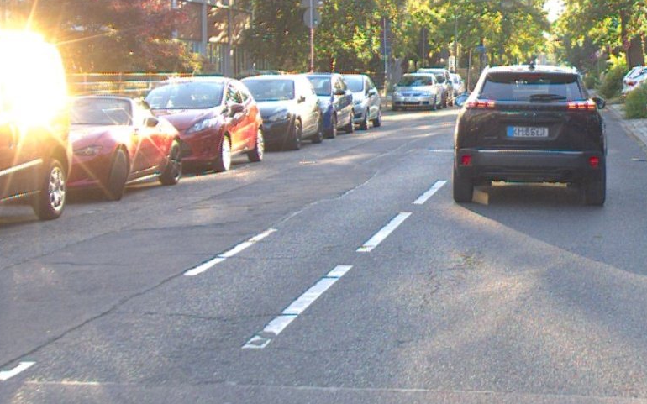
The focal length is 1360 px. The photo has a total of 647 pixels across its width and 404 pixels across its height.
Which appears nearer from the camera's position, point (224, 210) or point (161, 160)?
point (224, 210)

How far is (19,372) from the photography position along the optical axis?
7129 mm

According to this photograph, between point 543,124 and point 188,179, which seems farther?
point 188,179

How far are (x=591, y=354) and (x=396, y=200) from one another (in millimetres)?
8633

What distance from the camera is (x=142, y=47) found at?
3732 cm

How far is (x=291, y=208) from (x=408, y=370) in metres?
8.07

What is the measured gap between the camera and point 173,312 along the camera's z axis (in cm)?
867

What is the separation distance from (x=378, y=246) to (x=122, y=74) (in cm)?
2465

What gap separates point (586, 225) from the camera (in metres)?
13.3

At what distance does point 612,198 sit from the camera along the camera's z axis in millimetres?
15043

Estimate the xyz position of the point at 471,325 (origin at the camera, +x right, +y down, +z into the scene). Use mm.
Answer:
(875, 695, 8031)

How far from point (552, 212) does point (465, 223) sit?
134cm

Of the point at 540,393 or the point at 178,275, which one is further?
the point at 178,275

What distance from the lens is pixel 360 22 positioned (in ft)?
187

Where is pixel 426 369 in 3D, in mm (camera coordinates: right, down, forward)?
(522, 802, 6916)

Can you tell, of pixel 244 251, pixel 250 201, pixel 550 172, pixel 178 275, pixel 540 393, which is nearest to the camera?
pixel 540 393

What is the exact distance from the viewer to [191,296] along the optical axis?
30.3 ft

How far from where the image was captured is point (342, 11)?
5724 cm

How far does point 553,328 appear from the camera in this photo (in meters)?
7.91

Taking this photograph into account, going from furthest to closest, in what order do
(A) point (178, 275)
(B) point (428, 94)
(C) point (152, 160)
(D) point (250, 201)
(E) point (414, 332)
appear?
(B) point (428, 94) → (C) point (152, 160) → (D) point (250, 201) → (A) point (178, 275) → (E) point (414, 332)

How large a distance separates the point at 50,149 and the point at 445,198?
4.42 metres

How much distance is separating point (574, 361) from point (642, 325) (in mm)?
1091

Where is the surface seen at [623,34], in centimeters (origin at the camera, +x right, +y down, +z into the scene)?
(1396, -736, 6191)
